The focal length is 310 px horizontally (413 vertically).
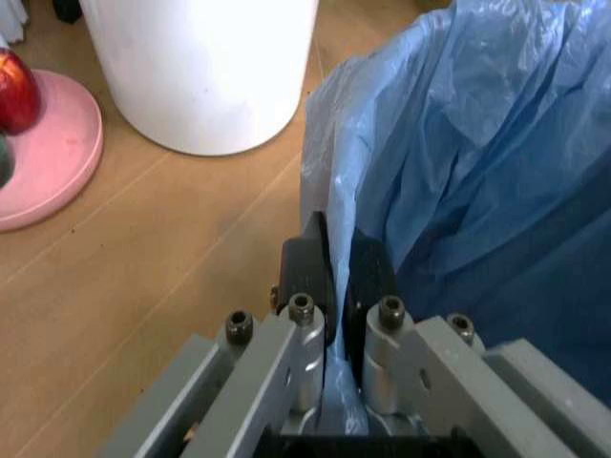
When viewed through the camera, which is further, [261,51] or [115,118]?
[115,118]

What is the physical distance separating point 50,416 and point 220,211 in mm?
253

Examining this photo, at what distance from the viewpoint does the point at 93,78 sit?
0.503 m

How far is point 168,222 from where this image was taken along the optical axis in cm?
42.5

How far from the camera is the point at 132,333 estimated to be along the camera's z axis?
0.357 meters

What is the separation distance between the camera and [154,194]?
438 mm

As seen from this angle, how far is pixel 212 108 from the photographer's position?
0.422 metres

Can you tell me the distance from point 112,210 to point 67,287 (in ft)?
0.299

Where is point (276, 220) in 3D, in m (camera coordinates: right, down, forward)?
(-0.043, -0.012, 0.461)

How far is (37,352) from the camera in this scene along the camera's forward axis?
12.99 inches

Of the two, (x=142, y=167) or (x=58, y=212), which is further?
(x=142, y=167)

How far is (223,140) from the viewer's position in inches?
18.32

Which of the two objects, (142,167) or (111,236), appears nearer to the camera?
(111,236)

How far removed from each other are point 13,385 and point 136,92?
29.2 cm

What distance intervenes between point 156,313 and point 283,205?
20.8 cm

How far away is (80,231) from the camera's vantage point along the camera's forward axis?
0.395 metres

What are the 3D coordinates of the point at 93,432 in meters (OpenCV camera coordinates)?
(-0.216, 0.154, 0.311)
